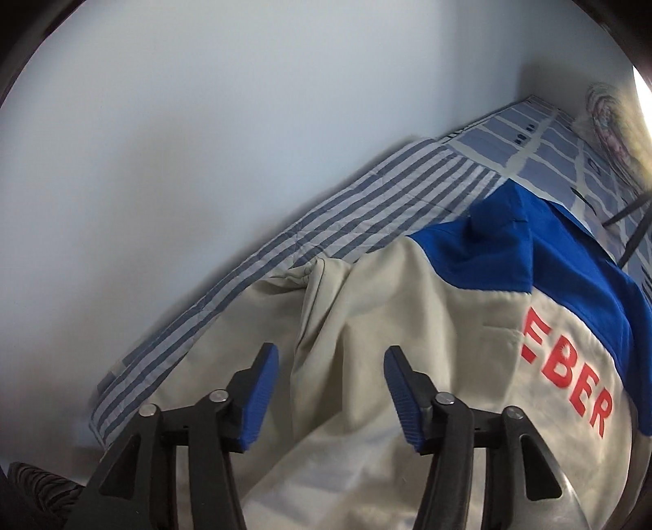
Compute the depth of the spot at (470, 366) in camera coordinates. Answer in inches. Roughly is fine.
The camera is separated from the spot at (470, 366) by 6 inches.

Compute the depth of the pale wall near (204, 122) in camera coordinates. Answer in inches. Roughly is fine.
The camera is separated from the pale wall near (204, 122) by 7 inches.

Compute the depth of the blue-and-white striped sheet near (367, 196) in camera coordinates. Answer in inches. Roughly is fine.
The camera is separated from the blue-and-white striped sheet near (367, 196) by 12 inches.

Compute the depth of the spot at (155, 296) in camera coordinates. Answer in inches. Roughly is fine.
The camera is separated from the spot at (155, 296) by 11 inches.

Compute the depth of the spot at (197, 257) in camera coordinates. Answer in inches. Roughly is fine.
The camera is separated from the spot at (197, 257) by 11 inches.

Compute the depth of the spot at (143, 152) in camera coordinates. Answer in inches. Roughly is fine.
The camera is separated from the spot at (143, 152) by 6 inches.

